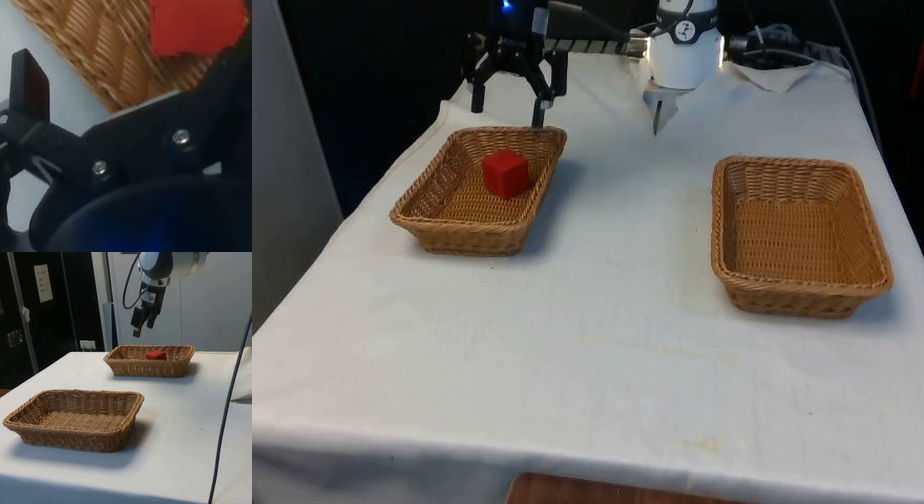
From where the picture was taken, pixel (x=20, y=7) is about 32.5 cm away.
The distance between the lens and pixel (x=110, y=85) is 34.7 cm.
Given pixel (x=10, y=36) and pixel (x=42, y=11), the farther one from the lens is pixel (x=10, y=36).
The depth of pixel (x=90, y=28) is 35.5 cm.
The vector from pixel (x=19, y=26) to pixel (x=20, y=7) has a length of 7.1 cm.
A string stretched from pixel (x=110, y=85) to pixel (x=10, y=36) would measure 9.3 cm.
